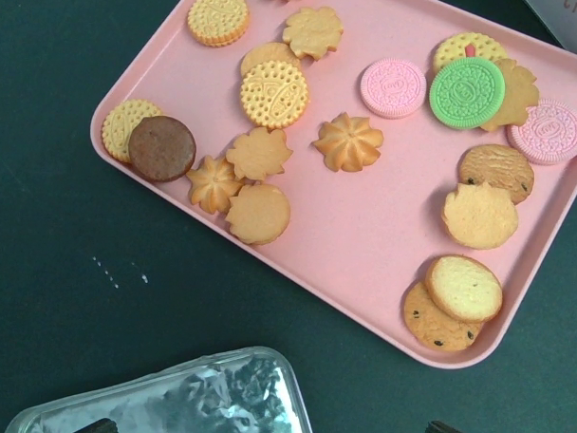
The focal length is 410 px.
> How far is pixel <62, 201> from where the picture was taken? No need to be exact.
12 inches.
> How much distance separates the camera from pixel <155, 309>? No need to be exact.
10 inches.
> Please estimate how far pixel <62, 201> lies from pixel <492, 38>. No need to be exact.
13 inches.
